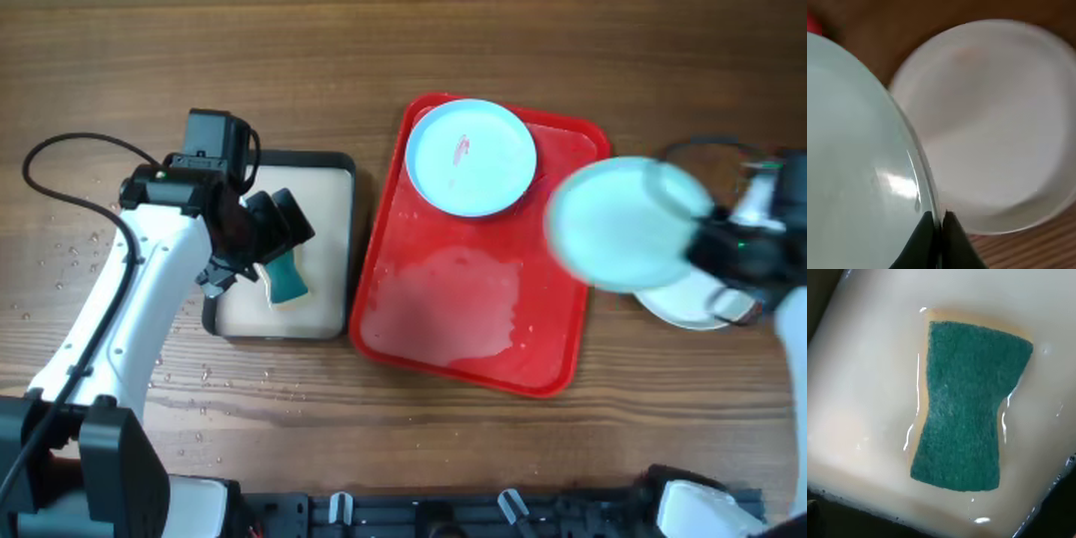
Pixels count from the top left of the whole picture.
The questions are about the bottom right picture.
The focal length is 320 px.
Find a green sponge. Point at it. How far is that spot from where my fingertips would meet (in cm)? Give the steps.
Where the fingertips would meet: pixel (981, 518), depth ≈ 9.5 cm
Green sponge: pixel (964, 404), depth ≈ 18.2 cm
Forward = object depth − fingertip depth = 18.2 − 9.5 = 8.7 cm
Right of the fingertips ≈ -1.0 cm
Down from the fingertips ≈ -3.4 cm
Distance = √(forward² + right² + down²) = √(8.7² + (-1.0)² + (-3.4)²) = 9.4 cm
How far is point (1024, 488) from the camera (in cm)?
21.6
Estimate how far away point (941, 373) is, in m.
0.17
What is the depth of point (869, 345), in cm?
17.0
